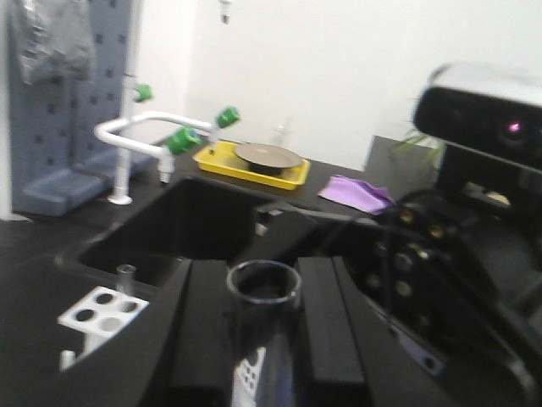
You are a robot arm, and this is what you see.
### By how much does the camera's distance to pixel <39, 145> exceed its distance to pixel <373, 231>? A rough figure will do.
Just about 61 centimetres.

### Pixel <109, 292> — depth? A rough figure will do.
Roughly 51 centimetres.

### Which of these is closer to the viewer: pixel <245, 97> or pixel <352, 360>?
Pixel <352, 360> is closest.

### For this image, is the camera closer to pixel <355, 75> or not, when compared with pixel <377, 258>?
Nope

